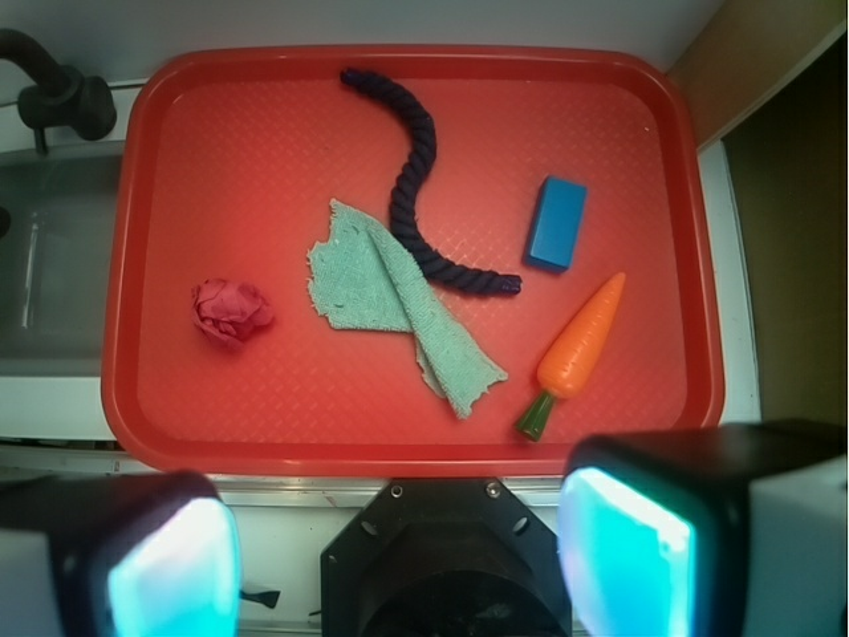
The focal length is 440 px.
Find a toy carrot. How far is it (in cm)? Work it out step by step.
Pixel: (577, 348)
Endpoints: (522, 433), (625, 278)
Span in pixels = √((625 − 522)² + (433 − 278)²) = 186 px
Real span ≈ 12.3 cm
Depth = focal length × real span ÷ span in pixels = 440 × 12.3 ÷ 186 = 29.1 cm
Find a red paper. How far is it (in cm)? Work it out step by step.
Pixel: (231, 308)
Endpoints: (206, 281), (250, 336)
Span in pixels = √((250 − 206)² + (336 − 281)²) = 70 px
Real span ≈ 4.4 cm
Depth = focal length × real span ÷ span in pixels = 440 × 4.4 ÷ 70 = 27.7 cm
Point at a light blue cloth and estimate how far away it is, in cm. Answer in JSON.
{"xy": [398, 300], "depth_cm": 28.8}
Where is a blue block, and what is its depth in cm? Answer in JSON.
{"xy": [555, 223], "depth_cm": 29.0}
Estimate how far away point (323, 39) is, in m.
0.298
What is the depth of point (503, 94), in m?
0.307
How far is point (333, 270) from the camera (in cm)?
29.2
